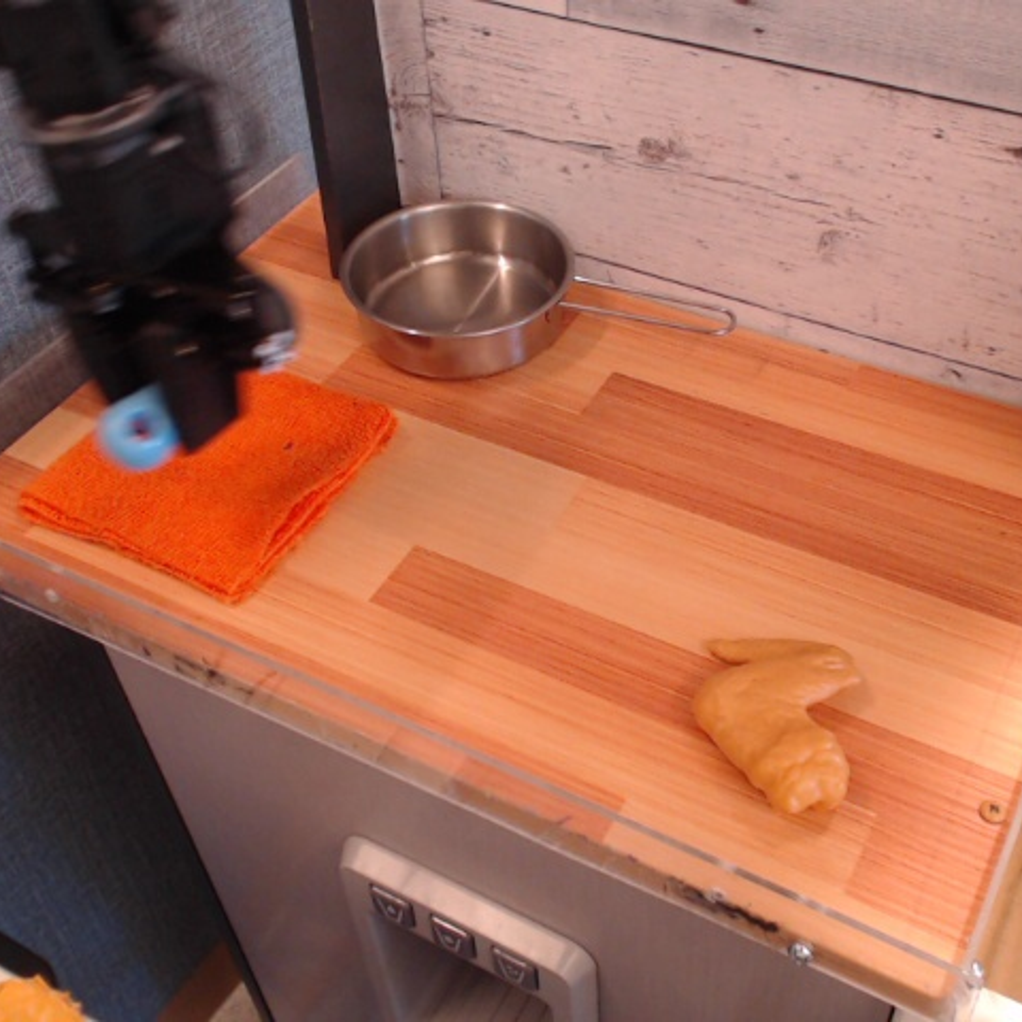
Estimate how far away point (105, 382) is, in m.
0.418
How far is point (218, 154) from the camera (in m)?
0.395
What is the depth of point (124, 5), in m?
0.342
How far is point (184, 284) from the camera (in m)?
0.375
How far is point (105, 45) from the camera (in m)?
0.346
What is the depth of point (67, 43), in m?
0.343
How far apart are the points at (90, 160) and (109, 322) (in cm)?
6.5
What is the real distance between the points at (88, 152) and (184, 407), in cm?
8.1
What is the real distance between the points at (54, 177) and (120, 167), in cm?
2.4
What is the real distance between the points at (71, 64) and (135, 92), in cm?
2.2
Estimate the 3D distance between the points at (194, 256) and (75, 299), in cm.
4.6
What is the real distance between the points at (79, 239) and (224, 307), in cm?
4.5
